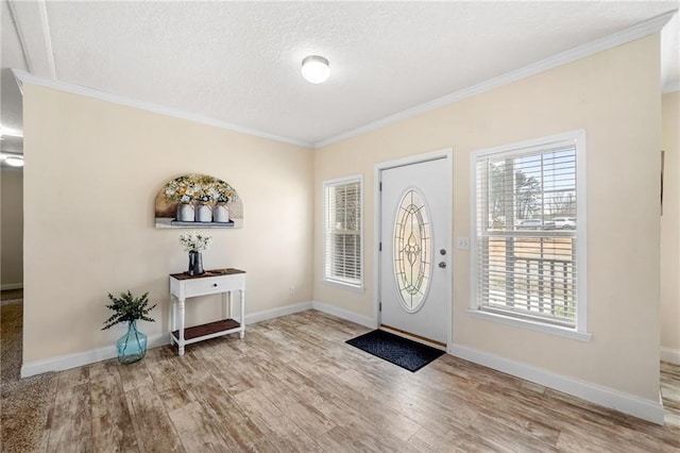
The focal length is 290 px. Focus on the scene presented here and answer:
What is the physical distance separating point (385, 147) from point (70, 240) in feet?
11.5

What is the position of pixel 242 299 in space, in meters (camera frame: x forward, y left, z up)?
(3.50, 1.17, -0.88)

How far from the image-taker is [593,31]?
6.82 feet

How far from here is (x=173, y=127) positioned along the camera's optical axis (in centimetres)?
341

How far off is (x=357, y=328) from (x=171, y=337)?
2.21m

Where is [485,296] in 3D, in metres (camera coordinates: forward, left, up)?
(2.84, -1.41, -0.68)

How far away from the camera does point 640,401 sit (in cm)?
204

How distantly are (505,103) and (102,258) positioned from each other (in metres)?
4.21

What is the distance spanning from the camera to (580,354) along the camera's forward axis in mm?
2277

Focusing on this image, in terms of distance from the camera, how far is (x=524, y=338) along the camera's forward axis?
2.54 m

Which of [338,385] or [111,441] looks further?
[338,385]

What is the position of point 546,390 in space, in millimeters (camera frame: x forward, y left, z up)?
(2357, -1676, -1331)

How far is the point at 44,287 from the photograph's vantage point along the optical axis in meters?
2.67

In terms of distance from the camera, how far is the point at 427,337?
3301 mm

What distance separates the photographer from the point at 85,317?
286cm

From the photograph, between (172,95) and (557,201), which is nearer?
(557,201)

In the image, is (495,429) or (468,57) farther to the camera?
(468,57)

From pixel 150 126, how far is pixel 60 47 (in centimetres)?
105

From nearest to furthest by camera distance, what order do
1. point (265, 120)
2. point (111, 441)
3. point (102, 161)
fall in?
point (111, 441) < point (102, 161) < point (265, 120)

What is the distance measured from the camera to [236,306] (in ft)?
12.8

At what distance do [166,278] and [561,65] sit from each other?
437 cm

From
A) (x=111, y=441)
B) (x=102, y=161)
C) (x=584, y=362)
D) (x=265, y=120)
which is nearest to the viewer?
(x=111, y=441)

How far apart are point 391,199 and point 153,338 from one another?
3.20m
